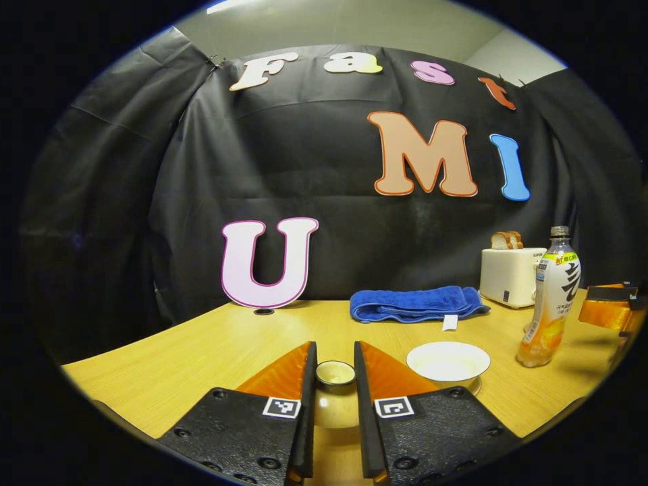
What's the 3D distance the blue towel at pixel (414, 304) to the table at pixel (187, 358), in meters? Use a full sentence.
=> A string stretched from the blue towel at pixel (414, 304) to the table at pixel (187, 358) would measure 0.479 metres.
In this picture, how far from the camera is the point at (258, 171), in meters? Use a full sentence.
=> The point at (258, 171) sits 0.646 metres from the camera.
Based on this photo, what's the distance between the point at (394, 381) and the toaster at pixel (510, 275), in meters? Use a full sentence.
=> The toaster at pixel (510, 275) lies at a distance from the point at (394, 381) of about 0.514 metres.
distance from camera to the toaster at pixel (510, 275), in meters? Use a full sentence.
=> The toaster at pixel (510, 275) has a depth from the camera of 0.380 metres.
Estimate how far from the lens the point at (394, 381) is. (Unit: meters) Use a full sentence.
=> From the viewpoint of this photo, the point at (394, 381) is 0.088 metres away.
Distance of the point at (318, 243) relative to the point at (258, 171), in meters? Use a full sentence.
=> The vector from the point at (258, 171) to the point at (318, 243) has a length of 0.330 metres.
